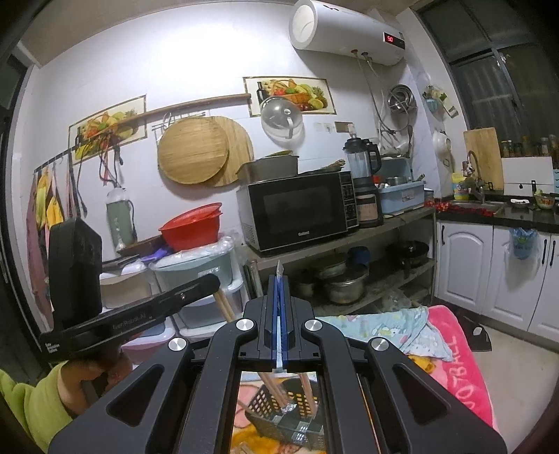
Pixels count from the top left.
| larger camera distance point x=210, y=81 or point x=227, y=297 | Point x=210, y=81. |
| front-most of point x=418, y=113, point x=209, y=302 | Point x=209, y=302. |
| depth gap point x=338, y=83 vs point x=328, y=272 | 8.1 in. |
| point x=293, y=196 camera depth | 32.0 in. |
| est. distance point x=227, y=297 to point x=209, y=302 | 3.3 in. |
